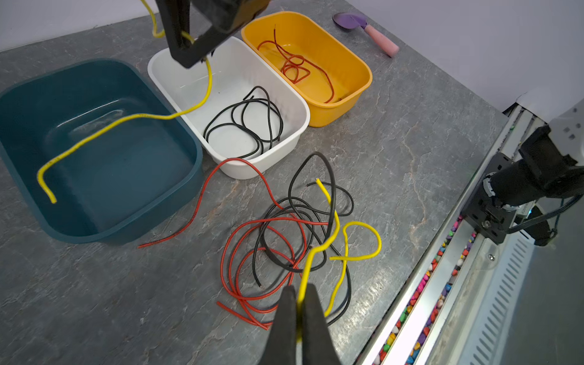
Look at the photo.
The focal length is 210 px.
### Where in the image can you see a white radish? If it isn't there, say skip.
skip

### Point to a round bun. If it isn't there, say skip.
skip

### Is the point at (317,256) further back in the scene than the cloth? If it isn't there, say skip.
skip

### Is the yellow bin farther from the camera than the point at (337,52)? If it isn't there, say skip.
nope

